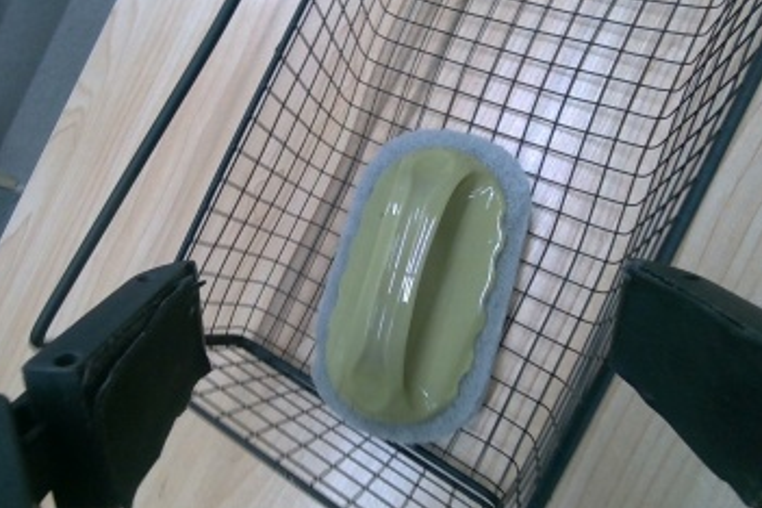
Is the width of the sponge at [422, 276] above 12 centimeters? Return a boolean.
=> False
How long is the sponge at [422, 276], as best you can tell? Give it in centimeters.
=> About 13.2 centimeters.
the depth at the sponge at [422, 276]? Give it in centimeters.
=> About 18.2 centimeters.
